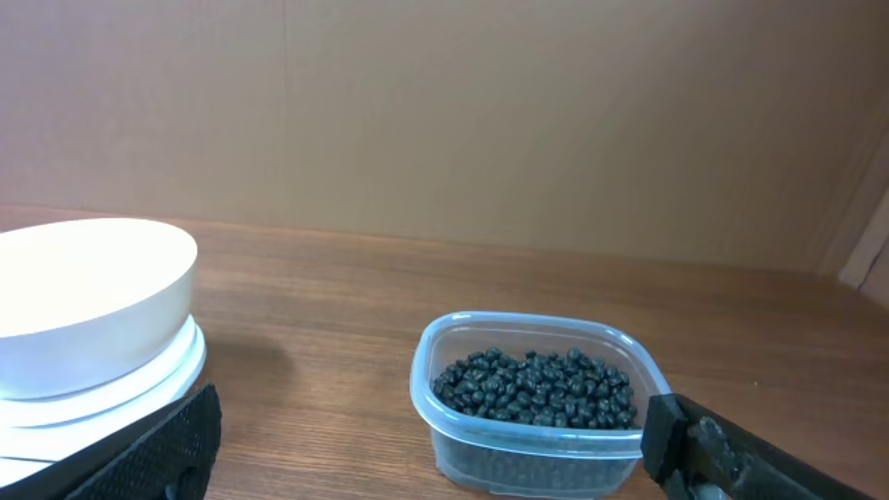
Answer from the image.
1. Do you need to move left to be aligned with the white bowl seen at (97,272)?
yes
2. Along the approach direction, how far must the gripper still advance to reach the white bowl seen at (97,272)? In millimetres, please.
260 mm
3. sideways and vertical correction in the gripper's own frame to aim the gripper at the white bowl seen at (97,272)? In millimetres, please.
left 290 mm and down 103 mm
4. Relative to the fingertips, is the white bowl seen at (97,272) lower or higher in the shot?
higher
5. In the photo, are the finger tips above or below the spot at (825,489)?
above
